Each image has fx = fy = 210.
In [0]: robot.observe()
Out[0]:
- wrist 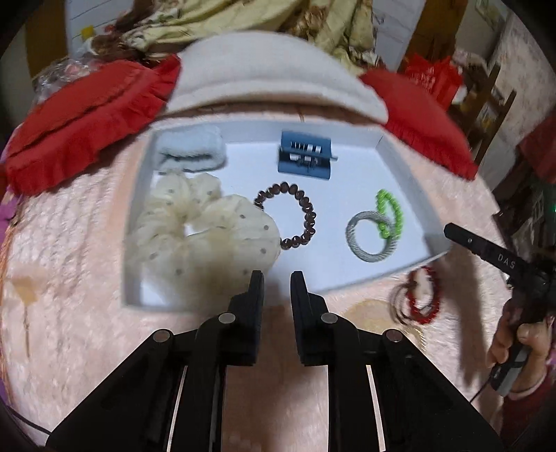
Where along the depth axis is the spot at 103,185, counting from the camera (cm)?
19.2 cm
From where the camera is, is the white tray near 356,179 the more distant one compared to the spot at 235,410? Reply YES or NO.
YES
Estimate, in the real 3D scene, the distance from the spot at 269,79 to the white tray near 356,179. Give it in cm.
19.5 cm
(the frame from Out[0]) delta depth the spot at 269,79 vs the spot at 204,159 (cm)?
5.4 cm
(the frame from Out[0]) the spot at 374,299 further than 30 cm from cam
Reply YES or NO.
NO
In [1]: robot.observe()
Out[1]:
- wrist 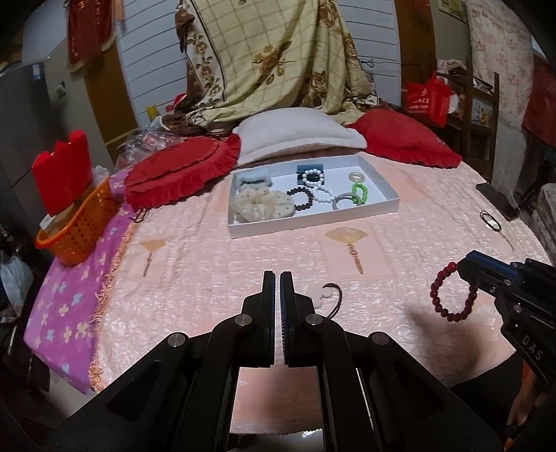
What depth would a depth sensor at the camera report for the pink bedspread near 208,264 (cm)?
35.1 cm
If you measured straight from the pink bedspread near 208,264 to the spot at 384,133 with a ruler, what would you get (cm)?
62.2 cm
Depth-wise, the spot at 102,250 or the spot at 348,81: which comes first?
the spot at 102,250
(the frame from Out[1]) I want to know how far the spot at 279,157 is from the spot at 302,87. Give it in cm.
61.9 cm
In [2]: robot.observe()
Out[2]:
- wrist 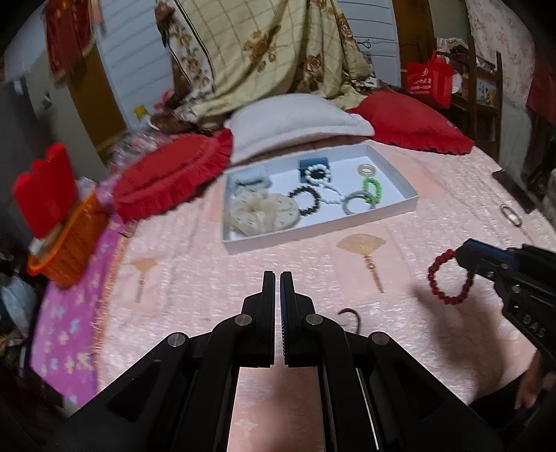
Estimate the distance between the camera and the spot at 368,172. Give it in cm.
40.4 cm
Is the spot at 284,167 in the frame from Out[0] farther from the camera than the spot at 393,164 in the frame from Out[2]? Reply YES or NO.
NO
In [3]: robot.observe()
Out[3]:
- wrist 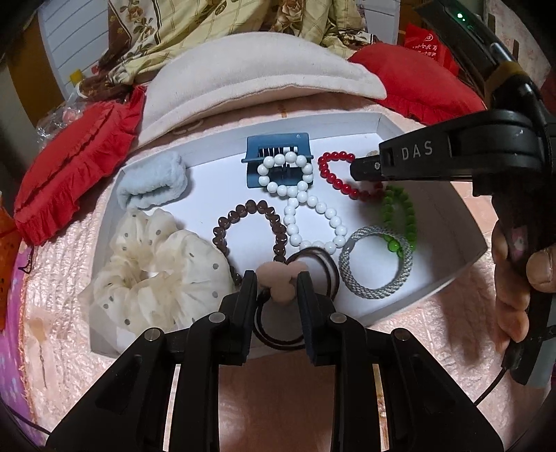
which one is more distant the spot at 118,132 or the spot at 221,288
the spot at 118,132
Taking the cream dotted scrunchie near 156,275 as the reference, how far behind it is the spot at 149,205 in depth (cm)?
6.3 cm
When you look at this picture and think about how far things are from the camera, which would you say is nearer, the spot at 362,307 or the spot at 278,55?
the spot at 362,307
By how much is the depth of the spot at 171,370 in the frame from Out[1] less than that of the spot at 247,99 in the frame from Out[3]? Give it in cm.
20.0 cm
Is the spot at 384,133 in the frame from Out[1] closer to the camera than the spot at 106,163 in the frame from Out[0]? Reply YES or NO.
NO
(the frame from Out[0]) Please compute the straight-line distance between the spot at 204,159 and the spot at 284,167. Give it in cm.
9.0 cm
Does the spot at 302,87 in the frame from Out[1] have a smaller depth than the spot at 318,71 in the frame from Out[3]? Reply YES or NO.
NO
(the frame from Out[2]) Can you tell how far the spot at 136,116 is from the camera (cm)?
96.2 cm
